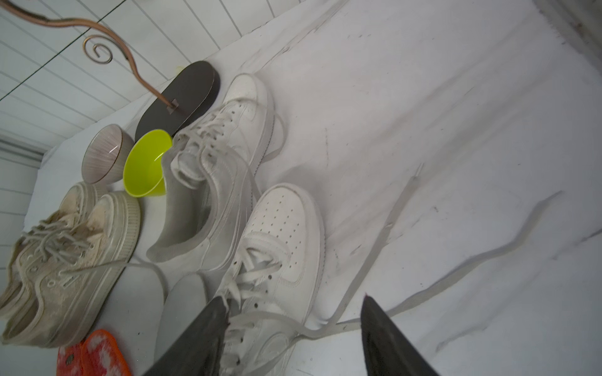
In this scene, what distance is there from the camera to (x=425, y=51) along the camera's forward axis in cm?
28.8

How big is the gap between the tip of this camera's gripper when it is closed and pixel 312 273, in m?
0.13

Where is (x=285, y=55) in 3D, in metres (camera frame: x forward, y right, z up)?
(0.388, -0.013, 0.228)

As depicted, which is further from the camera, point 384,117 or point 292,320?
point 384,117

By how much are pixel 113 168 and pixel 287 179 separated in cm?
34.2

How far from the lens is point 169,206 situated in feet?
0.84

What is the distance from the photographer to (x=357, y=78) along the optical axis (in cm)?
31.7

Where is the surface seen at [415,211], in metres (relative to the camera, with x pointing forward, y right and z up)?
(0.238, 0.139, -0.025)

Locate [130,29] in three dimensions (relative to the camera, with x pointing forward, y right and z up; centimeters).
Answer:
(39.5, -30.5, 27.8)

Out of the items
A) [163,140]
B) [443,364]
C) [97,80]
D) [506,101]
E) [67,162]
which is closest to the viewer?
[443,364]

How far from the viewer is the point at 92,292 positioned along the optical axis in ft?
1.13

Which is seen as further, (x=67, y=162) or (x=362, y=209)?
(x=67, y=162)

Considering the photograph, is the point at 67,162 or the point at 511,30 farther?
the point at 67,162

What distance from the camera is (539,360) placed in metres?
0.17

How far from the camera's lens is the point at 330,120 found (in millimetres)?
313

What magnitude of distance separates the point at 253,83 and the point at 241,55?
0.520ft

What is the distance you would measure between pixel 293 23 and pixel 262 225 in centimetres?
38.2

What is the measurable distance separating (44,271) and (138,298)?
0.14 meters

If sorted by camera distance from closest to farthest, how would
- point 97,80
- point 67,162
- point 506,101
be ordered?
1. point 506,101
2. point 97,80
3. point 67,162

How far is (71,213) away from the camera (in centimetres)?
41.9

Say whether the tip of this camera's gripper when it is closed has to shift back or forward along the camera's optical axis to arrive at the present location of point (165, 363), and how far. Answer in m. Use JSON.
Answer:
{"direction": "back", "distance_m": 0.034}

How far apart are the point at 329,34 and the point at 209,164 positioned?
11.93 inches

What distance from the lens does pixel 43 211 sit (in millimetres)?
564

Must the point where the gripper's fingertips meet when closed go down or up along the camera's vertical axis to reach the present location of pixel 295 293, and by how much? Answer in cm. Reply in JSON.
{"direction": "down", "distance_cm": 4.6}

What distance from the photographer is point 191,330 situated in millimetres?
73

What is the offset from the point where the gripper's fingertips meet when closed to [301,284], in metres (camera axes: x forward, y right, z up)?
(0.115, 0.008, -0.039)

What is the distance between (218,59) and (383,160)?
0.41 metres
